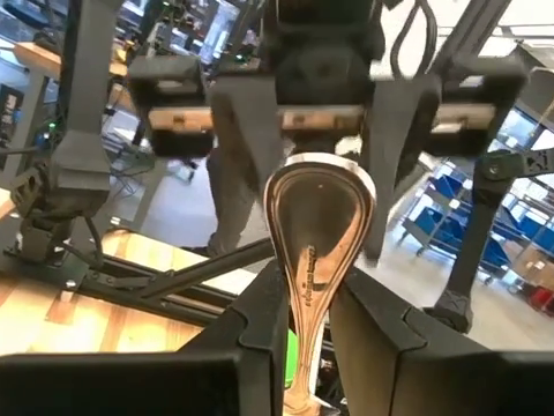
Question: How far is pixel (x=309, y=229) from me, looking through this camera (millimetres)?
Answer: 83 mm

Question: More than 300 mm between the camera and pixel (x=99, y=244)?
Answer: yes

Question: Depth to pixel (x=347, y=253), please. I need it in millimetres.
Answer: 85 mm

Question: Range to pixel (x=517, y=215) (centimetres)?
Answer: 459.1 cm

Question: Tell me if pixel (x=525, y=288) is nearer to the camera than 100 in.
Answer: no

